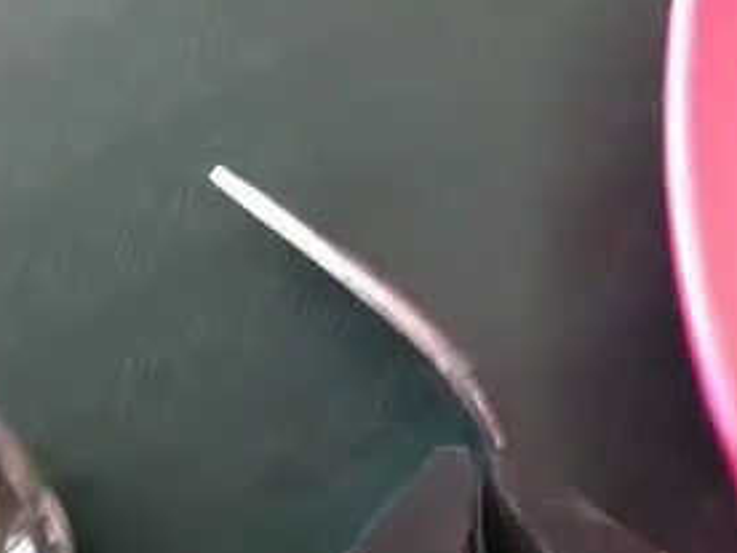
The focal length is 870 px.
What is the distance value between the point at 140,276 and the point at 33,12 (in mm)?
51

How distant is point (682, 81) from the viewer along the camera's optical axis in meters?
0.124

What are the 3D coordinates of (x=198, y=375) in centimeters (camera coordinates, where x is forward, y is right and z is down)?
(14.3, -2.8, 1.6)

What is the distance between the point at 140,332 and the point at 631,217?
0.281ft

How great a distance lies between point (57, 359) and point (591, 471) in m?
0.090

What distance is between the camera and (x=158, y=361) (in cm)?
14.3

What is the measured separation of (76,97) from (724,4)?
0.354ft

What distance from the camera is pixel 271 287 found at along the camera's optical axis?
5.74 inches

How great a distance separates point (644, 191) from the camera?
15.0 cm

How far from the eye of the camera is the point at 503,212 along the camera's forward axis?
149 mm

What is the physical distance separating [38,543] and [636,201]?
112 millimetres

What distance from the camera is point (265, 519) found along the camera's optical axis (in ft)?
0.452

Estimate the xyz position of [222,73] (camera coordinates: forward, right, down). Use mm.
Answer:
(154, -25, -35)

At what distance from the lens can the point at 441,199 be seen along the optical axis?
0.150m

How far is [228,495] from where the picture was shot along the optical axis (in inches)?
5.46

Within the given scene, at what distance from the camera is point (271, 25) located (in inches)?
6.15

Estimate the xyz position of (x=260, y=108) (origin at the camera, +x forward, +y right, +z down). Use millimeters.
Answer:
(153, -19, -29)
